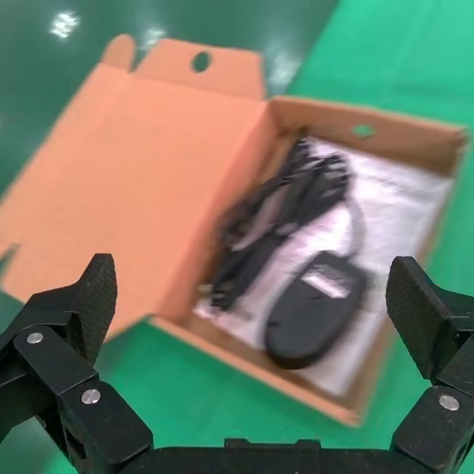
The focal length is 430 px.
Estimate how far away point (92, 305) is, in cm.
12.9
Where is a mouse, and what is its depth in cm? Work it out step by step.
Position in the image: (312, 314)
Edges: (273, 361), (351, 264)
Size in pixels = sqrt((351 - 273)^2 + (361 - 264)^2) = 124 px
Real size ≈ 10.1 cm
Depth = focal length * real size / size in pixels = 430 * 10.1 / 124 = 35.0 cm
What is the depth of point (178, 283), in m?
0.380
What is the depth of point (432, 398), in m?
0.085
